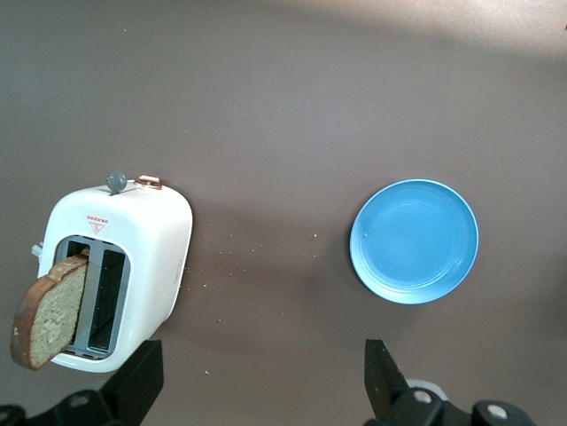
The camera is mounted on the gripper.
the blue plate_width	20.1 cm
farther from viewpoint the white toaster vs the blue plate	the blue plate
